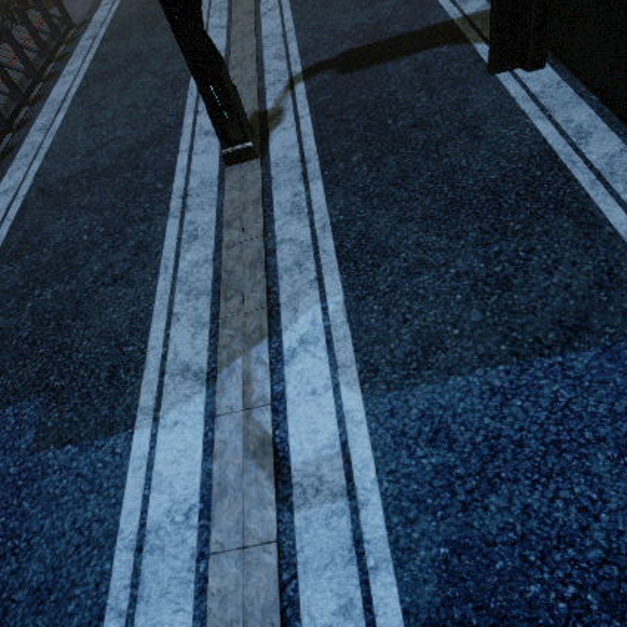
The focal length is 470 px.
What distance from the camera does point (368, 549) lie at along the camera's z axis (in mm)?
3302

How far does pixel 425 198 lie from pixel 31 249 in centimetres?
572

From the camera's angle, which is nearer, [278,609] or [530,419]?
[278,609]

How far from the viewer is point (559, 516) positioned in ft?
10.3

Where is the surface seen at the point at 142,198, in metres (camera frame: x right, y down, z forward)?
(-2.56, -1.69, 7.45)

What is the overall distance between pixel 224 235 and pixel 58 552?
3946mm

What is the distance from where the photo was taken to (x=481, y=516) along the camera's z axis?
128 inches

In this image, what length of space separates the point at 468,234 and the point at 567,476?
9.20 feet

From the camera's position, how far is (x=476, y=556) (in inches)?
122

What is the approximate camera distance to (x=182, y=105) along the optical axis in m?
9.33

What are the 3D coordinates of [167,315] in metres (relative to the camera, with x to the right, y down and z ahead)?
(-1.67, 0.05, 5.56)

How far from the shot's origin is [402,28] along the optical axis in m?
9.14

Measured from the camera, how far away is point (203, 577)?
3496mm

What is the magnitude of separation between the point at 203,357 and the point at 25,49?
11.9 metres

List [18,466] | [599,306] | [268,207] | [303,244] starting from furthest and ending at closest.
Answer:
[268,207]
[303,244]
[18,466]
[599,306]

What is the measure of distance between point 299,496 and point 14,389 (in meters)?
3.68

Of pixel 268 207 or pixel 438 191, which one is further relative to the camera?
pixel 268 207

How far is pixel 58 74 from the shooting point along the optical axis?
12.4m

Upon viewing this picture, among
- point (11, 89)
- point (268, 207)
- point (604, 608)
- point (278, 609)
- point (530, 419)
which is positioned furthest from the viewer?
point (11, 89)

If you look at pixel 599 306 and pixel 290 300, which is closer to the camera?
pixel 599 306

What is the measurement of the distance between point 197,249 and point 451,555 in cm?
469

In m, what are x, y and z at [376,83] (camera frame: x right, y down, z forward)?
(1.03, -3.67, 8.01)

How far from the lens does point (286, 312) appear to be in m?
5.15
